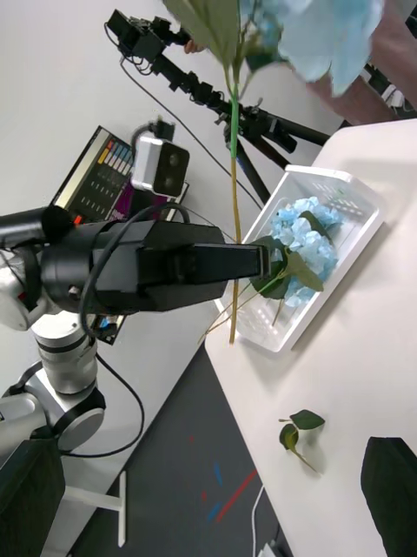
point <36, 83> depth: 75.4 inches.
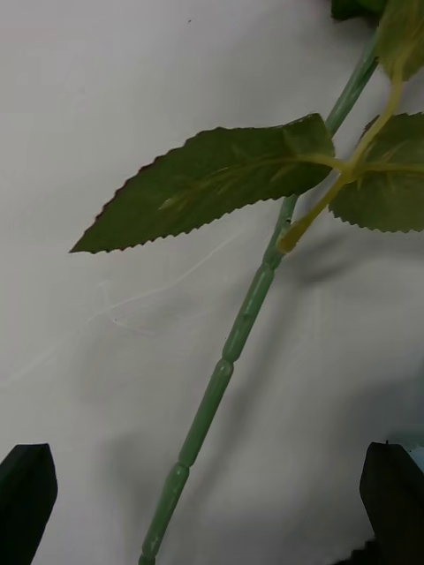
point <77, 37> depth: 5.5 inches.
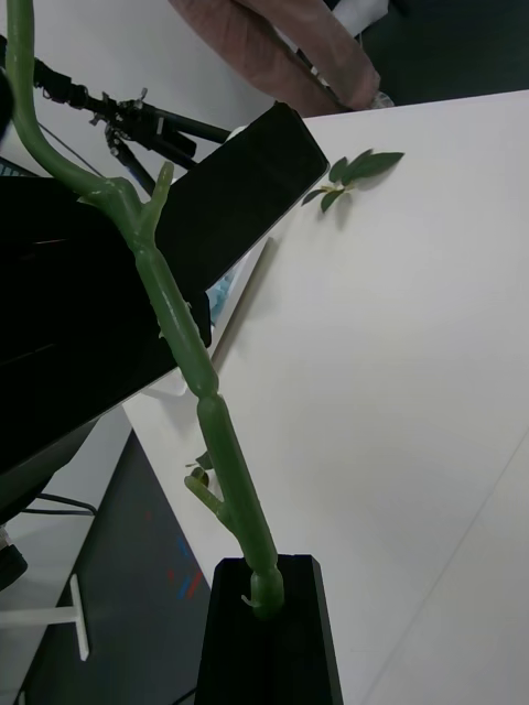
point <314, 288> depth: 24.6 inches.
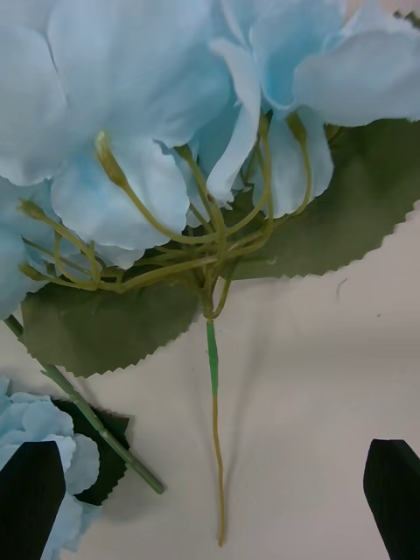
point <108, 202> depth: 3.7 inches.
